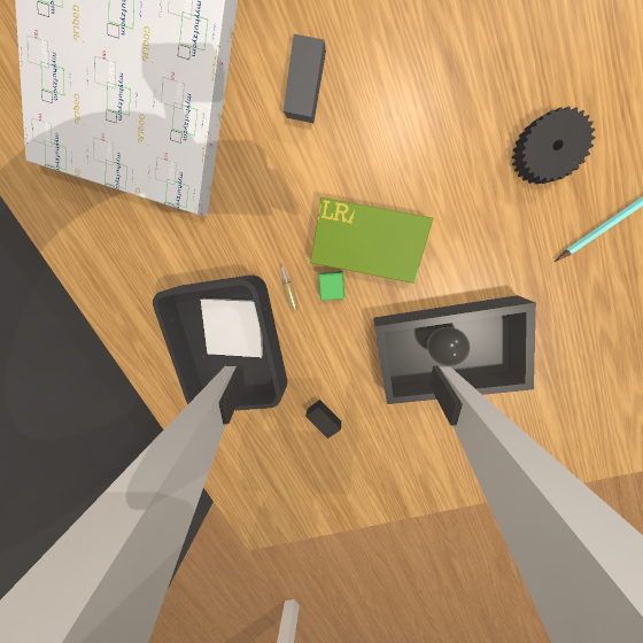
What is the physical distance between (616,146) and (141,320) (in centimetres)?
50.4

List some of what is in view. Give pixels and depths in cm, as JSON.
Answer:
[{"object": "block", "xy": [331, 285], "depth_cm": 27.9}, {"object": "box", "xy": [370, 239], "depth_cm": 25.8}, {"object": "tile", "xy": [231, 327], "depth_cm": 31.6}, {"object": "plug", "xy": [289, 292], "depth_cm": 29.4}, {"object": "tray", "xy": [488, 357], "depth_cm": 29.9}, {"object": "ball", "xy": [448, 346], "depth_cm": 26.1}]

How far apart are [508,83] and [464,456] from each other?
0.39 metres

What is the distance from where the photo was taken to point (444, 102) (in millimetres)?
236

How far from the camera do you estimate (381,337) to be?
277 millimetres

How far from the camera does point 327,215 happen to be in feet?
0.84

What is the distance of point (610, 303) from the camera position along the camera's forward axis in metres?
0.27

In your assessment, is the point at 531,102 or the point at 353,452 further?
the point at 353,452

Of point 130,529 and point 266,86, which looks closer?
point 130,529

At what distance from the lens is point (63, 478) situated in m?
0.39

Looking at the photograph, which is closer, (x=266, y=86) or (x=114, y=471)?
(x=266, y=86)

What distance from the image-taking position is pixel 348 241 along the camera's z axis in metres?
0.26

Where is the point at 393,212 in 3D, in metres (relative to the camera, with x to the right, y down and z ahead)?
(0.065, -0.099, 0.249)

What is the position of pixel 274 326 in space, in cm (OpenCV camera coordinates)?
(-5.4, 0.6, 31.7)

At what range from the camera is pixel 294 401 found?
34.8 centimetres

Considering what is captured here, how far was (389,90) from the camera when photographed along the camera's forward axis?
0.781ft

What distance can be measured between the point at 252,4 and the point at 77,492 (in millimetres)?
618

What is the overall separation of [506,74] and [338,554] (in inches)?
83.92
